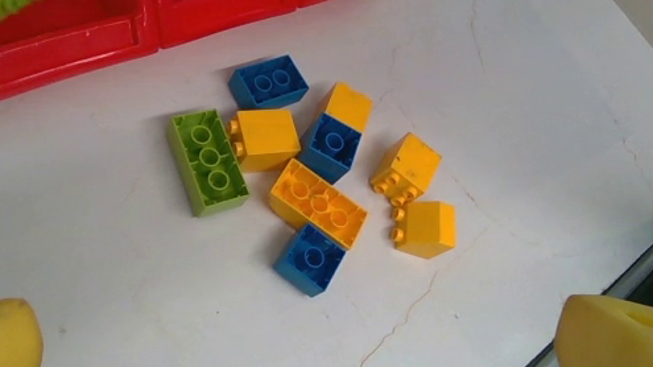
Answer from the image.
do the fingertips undershoot the orange-yellow brick at pixel (264, 137) when the gripper goes 10 cm forward?
Answer:
Yes.
What camera-frame translation would place the long lime green brick at pixel (209, 161) exactly where the orange-yellow brick at pixel (264, 137) is (left/right, up/down, forward/back)? Answer in cm.
Answer:
Right: 4 cm, up: 2 cm and forward: 0 cm.
